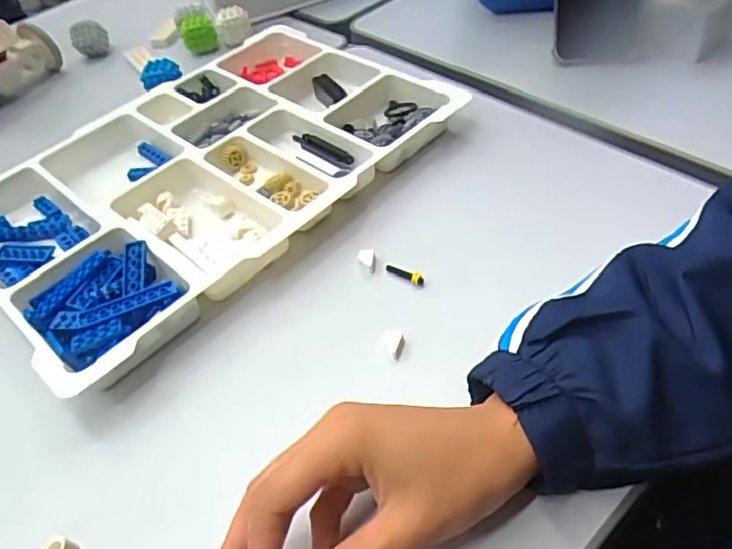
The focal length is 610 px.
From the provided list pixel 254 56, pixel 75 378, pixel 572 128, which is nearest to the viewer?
pixel 75 378

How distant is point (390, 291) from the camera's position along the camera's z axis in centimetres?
42.2

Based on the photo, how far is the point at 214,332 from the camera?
418mm

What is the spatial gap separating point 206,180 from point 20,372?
19.8 cm

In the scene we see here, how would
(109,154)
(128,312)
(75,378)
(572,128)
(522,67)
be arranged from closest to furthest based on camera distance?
1. (75,378)
2. (128,312)
3. (572,128)
4. (109,154)
5. (522,67)

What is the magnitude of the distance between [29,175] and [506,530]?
1.558ft

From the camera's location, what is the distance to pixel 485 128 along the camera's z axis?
52.3cm

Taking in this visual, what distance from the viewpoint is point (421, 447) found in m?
0.267

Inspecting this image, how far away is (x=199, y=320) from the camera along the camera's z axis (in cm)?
42.7

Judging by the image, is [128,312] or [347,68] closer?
[128,312]

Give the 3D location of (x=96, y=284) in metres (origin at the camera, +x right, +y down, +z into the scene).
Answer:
(-0.188, 0.007, 0.441)

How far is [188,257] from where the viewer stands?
0.454m

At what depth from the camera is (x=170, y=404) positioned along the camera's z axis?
0.395 meters

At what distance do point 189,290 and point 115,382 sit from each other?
0.074m

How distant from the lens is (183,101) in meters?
0.582

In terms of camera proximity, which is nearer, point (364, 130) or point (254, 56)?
point (364, 130)

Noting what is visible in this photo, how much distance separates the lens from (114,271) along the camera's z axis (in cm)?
44.9

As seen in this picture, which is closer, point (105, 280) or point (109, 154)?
point (105, 280)

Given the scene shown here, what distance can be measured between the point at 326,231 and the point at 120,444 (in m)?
0.202

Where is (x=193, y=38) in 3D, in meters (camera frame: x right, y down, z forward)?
(-0.194, -0.267, 0.708)

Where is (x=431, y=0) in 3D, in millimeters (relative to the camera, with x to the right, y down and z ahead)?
(83, -344, 766)

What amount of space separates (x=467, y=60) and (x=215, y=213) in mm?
484

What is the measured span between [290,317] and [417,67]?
31.4cm
